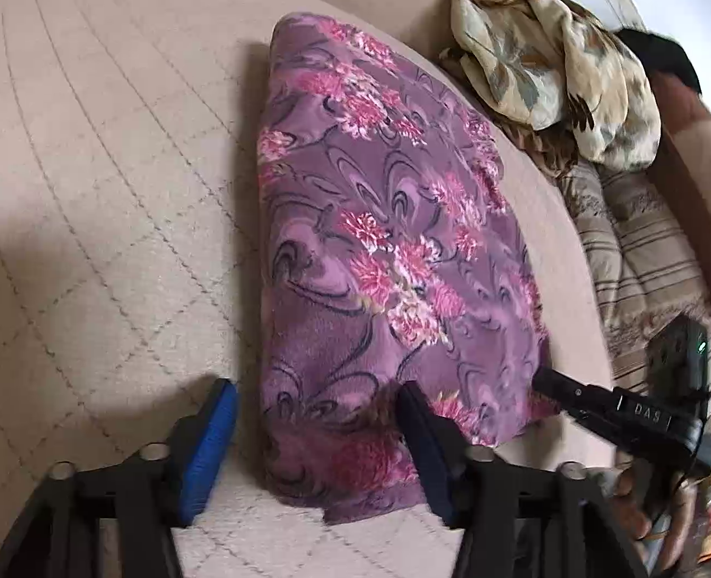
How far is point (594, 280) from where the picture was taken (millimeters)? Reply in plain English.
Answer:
Looking through the camera, point (594, 280) is about 522 mm away.
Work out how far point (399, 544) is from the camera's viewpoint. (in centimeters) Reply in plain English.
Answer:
From the lens, point (399, 544) is about 14.2 cm away.
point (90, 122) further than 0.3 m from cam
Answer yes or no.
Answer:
no
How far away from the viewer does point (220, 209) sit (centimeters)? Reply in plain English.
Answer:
The camera is separated from point (220, 209) by 15.3 cm.
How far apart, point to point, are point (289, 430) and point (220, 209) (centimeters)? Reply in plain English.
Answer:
Going straight from point (289, 430) to point (220, 209) covers 10.8 cm.
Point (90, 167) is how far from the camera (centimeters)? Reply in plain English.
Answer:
From where the picture was taken, point (90, 167) is about 11.6 cm away.
